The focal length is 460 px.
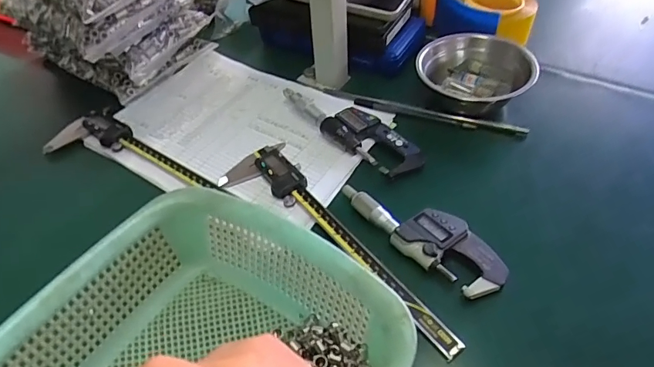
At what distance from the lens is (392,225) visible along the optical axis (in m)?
0.410

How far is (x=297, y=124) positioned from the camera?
52.8cm

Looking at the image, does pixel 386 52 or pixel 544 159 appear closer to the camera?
pixel 544 159

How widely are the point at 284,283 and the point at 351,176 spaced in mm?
150

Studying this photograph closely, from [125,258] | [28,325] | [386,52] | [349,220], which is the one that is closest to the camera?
[28,325]

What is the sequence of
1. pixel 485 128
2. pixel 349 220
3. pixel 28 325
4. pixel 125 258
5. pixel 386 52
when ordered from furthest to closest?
pixel 386 52 > pixel 485 128 > pixel 349 220 > pixel 125 258 > pixel 28 325

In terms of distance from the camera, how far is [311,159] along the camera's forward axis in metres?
0.490

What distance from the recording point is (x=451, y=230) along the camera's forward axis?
398 millimetres

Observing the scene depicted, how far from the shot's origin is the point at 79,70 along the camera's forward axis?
0.596 meters

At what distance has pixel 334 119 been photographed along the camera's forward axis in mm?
500

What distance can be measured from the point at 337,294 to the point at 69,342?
0.617ft

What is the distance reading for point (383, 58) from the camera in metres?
0.567

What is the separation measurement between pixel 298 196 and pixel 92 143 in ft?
0.852

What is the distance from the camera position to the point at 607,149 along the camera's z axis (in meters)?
0.474

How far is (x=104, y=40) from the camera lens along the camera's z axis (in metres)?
0.509

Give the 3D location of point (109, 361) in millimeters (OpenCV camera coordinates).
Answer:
(-162, 133, 341)

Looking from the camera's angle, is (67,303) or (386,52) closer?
(67,303)

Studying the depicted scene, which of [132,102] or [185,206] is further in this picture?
[132,102]

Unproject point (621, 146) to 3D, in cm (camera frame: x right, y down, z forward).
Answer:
(30.2, -3.8, 47.1)

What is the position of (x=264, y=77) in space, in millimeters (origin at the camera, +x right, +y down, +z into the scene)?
(-80, -135, 585)

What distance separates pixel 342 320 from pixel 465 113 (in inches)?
12.29

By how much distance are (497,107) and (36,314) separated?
0.461m

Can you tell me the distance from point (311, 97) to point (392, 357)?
0.348 m
